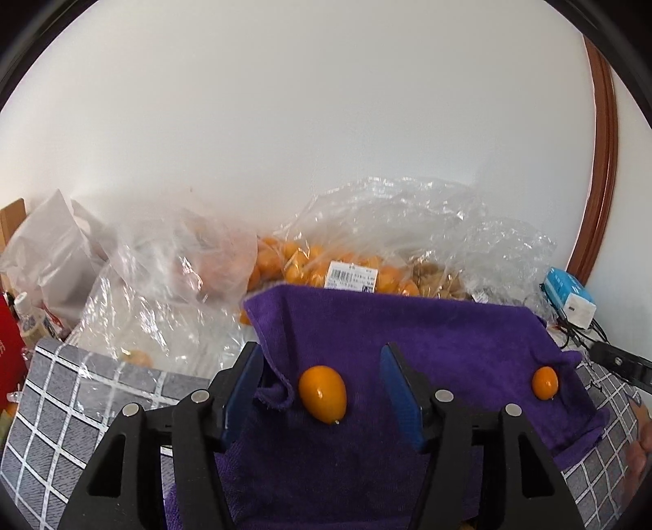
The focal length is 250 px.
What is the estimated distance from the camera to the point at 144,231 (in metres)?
0.22

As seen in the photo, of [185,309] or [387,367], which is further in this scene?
[185,309]

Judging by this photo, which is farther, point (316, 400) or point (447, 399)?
point (316, 400)

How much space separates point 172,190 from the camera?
331 millimetres

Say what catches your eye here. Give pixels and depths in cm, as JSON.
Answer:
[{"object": "oval kumquat", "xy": [321, 393], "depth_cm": 15.1}, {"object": "purple towel", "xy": [407, 338], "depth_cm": 24.0}]

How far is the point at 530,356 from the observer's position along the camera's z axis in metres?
0.22

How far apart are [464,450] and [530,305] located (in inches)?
16.19

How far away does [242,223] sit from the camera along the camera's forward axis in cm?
36.2

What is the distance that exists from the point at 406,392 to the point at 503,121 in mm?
473

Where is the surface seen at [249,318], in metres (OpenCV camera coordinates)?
(-0.060, 0.029, 0.199)

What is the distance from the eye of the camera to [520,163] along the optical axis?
0.32 meters

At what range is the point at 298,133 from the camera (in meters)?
0.30

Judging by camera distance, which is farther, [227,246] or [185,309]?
[227,246]

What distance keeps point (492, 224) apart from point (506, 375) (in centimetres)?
23.4

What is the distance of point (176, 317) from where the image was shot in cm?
19.2

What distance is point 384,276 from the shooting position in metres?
0.29

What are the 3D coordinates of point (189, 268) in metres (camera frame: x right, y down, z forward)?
(-0.126, -0.013, 0.215)

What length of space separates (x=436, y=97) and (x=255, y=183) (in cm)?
31.0
